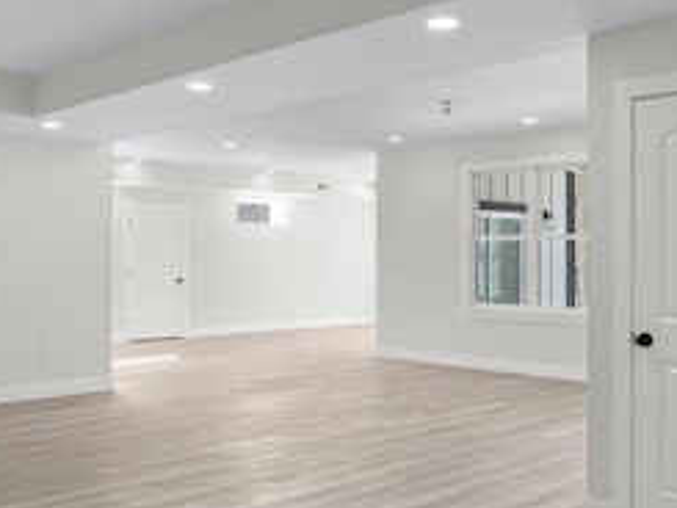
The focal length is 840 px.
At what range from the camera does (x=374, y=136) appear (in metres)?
9.55

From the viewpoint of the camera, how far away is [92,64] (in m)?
6.02

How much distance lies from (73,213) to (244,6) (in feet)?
13.5

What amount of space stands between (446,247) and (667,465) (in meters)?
6.10

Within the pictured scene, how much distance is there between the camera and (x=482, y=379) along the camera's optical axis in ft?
28.1

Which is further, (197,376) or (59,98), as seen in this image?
(197,376)

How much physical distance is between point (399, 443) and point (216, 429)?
1442 millimetres

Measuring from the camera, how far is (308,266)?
14.4 meters

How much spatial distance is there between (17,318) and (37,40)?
10.1 feet

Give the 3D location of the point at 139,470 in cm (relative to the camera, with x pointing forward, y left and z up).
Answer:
(516, 116, -128)

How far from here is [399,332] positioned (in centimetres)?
1017

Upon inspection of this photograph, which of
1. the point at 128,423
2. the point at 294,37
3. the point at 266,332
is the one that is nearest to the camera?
the point at 294,37

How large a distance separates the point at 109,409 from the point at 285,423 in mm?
1668

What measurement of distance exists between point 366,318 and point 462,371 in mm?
6033

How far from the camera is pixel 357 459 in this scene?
531cm

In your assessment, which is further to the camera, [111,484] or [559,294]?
[559,294]

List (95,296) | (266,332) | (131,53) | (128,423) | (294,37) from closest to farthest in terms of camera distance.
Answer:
(294,37) → (131,53) → (128,423) → (95,296) → (266,332)

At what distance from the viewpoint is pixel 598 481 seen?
394cm

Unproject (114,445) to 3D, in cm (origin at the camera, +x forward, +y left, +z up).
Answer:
(586, 148, -129)

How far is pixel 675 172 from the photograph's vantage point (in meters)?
3.63

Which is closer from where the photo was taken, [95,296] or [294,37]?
[294,37]

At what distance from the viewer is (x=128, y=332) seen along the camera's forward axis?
12374mm

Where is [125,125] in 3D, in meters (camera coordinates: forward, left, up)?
(7.19, 1.75, 1.08)
